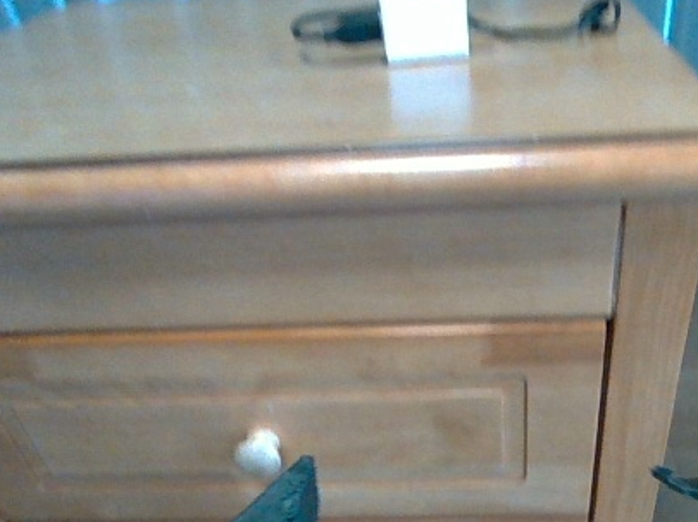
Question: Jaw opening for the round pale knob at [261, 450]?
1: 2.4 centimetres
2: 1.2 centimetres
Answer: 1

